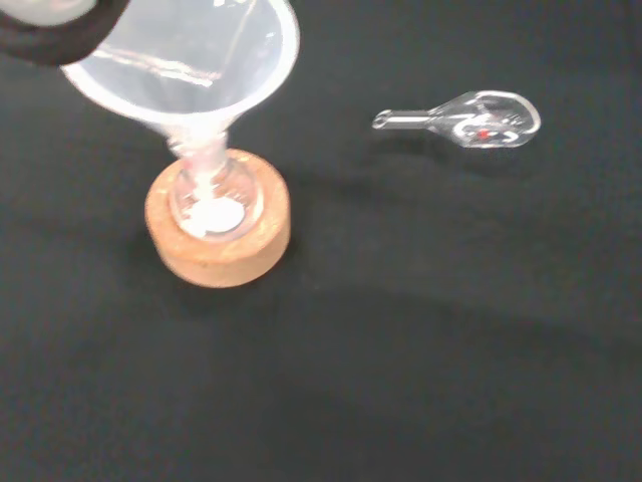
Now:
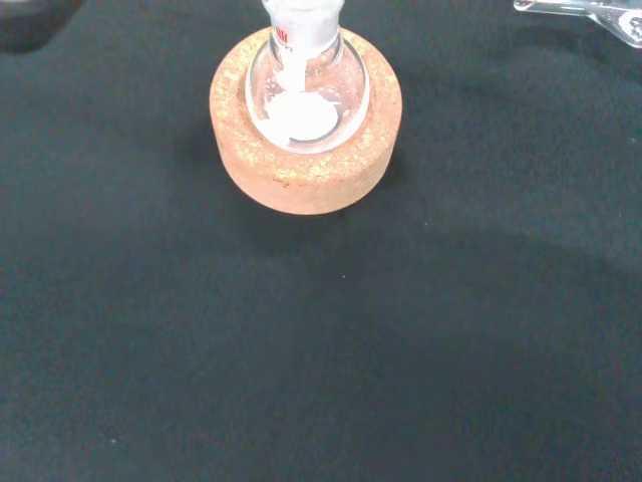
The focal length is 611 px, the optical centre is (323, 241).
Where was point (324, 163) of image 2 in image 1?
[232, 247]
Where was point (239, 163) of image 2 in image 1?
[169, 253]
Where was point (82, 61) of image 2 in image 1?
[52, 190]
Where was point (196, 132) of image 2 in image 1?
[139, 234]
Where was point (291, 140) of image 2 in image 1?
[207, 232]
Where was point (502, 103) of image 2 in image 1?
[370, 195]
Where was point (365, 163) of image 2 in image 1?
[263, 244]
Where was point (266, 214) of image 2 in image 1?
[195, 290]
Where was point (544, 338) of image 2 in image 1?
[407, 363]
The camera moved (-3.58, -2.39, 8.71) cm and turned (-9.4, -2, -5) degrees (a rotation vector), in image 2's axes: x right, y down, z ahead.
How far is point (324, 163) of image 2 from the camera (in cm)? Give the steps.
Same point in image 1: (232, 247)
Lens distortion: small
Corrected for the turn = (232, 247) rotated by (9.4, 2, 5) degrees = (257, 139)
Shift in x = 257 - 324 = -67 px
Pixels from centre = 257 - 323 = -66 px
Depth = (focal length × move right - pixels from centre × move ahead) / shift = (611 × (-3.58) - (-66) × 8.71) / (-67) = (-2187.38 - (-574.86)) / (-67) = -1612.52 / (-67) = 24.1 cm
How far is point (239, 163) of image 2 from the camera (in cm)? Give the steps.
Same point in image 1: (169, 253)
Lens distortion: small
Corrected for the turn = (169, 253) rotated by (9.4, 2, 5) degrees = (194, 140)
Shift in x = 194 - 239 = -45 px
Pixels from centre = 194 - 323 = -129 px
Depth = (focal length × move right - pixels from centre × move ahead) / shift = (611 × (-3.58) - (-129) × 8.71) / (-45) = (-2187.38 - (-1123.59)) / (-45) = -1063.79 / (-45) = 23.6 cm
